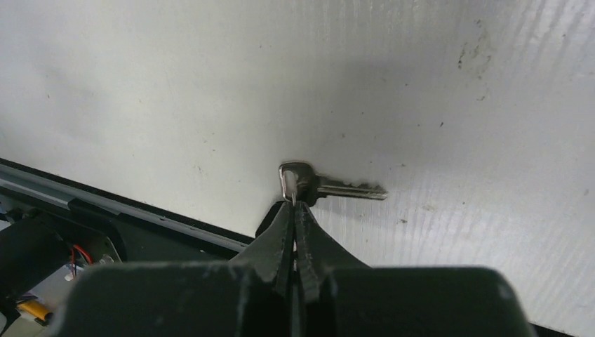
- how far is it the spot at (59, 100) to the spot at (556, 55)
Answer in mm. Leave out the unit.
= 267
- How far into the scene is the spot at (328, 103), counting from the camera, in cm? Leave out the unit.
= 12.5
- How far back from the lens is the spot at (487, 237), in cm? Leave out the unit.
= 12.5
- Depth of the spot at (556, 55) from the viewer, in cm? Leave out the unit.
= 8.8
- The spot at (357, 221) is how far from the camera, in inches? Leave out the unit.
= 5.9
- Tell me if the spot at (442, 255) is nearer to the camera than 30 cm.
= yep
